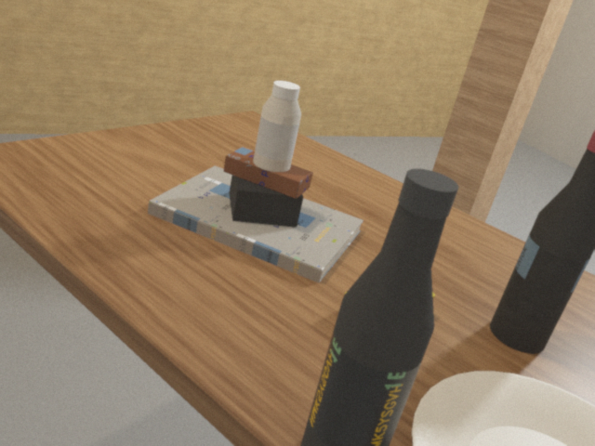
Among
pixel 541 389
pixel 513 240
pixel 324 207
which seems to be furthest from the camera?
pixel 513 240

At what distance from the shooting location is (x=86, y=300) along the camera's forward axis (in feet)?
1.843

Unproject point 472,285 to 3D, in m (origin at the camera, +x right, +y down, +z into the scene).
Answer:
(0.213, 0.076, 0.702)

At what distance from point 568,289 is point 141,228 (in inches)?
18.10

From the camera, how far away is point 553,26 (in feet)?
5.726

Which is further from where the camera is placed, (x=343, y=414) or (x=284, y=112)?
(x=284, y=112)

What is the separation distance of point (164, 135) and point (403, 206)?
68.3cm

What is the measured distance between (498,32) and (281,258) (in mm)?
1407

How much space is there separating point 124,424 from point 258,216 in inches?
40.90

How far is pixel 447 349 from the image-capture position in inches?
22.71

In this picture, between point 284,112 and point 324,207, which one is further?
point 324,207

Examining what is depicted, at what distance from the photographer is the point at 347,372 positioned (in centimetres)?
36.0

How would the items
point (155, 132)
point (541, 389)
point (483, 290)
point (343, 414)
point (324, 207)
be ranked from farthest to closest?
point (155, 132) → point (324, 207) → point (483, 290) → point (541, 389) → point (343, 414)

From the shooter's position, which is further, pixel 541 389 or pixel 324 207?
pixel 324 207

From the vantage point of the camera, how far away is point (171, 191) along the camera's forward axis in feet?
2.376

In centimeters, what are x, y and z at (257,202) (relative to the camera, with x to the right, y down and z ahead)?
(-4.8, -2.5, 68.1)

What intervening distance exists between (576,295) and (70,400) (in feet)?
4.252

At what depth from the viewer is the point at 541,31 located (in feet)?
5.530

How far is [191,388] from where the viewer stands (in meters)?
0.477

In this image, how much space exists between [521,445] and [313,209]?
0.386 meters

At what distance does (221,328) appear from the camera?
53.6 cm

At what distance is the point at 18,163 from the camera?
74.7 cm

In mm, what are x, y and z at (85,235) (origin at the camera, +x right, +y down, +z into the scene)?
(-230, 14, 629)
